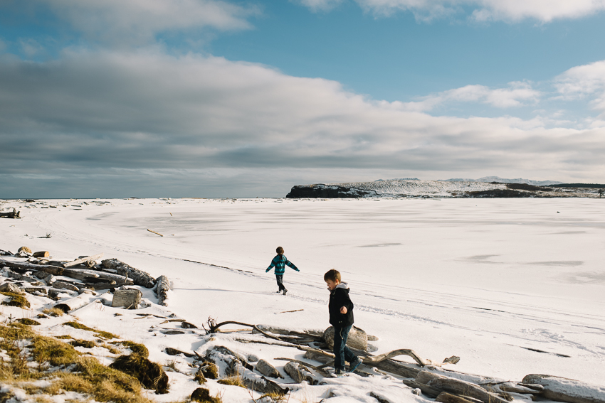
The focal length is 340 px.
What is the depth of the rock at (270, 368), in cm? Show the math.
Edge pixels: (258, 361), (282, 377)
Real size ≈ 37.6 cm
Size in pixels = √((282 − 258)² + (377 − 361)²) = 29 px
Depth = focal length × real size ÷ size in pixels = 340 × 37.6 ÷ 29 = 440.8 cm
